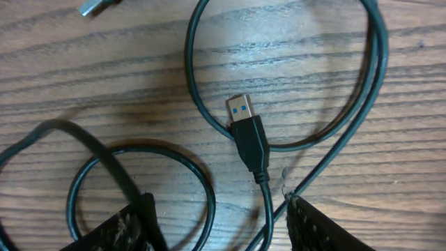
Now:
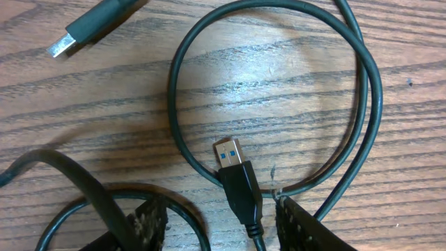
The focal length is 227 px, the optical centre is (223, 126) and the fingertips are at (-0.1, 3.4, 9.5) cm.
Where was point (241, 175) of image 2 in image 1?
[252, 128]
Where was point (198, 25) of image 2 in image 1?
out of view
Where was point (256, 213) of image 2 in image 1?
[263, 161]
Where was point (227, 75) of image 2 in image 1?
[241, 36]
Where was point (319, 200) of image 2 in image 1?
[323, 156]
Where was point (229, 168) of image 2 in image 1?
[240, 122]
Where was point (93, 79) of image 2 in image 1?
[117, 38]
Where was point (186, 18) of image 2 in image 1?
out of view
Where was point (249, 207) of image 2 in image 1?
[257, 156]
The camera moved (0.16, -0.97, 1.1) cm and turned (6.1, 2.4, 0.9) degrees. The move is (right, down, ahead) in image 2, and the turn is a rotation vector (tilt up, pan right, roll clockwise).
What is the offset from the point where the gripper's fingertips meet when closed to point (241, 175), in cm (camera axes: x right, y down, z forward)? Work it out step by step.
In image 1: (252, 128)
Lens distortion: small
Without the rotation = (252, 128) rotated by (-6.1, -2.4, -0.9) degrees = (243, 152)
Parallax in y = 152 - 175 = -23 px
Pixels from centre = 152 - 126 = 26 px
Depth = (focal length * move down - pixels from centre * move ahead) / parallax = (227 * (-0.97) - 26 * 1.1) / (-23) = (-220.19 - 28.6) / (-23) = -248.79 / (-23) = 10.8 cm
Right of the camera = (x - centre x) * depth / focal length = (241 - 223) * 10.8 / 227 = 0.9 cm
Down from the camera = (y - centre y) * depth / focal length = (175 - 126) * 10.8 / 227 = 2.3 cm
From the fingertips = (right, down, depth) - fingertips = (0.9, 2.3, 10.8) - (-0.1, 3.4, 9.5) = (1.0, -1.1, 1.3) cm
Would the fingertips close on that exact spot? no
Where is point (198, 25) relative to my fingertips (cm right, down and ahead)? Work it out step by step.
In image 1: out of view, so can't triangulate
Depth ≈ 10.8 cm
Right of the camera = (x - centre x) * depth / focal length = (198 - 223) * 10.8 / 227 = -1.2 cm
Down from the camera = (y - centre y) * depth / focal length = (25 - 126) * 10.8 / 227 = -4.8 cm
From the fingertips = (right, down, depth) - fingertips = (-1.2, -4.8, 10.8) - (-0.1, 3.4, 9.5) = (-1.1, -8.2, 1.3) cm
Would the fingertips close on that exact spot? no
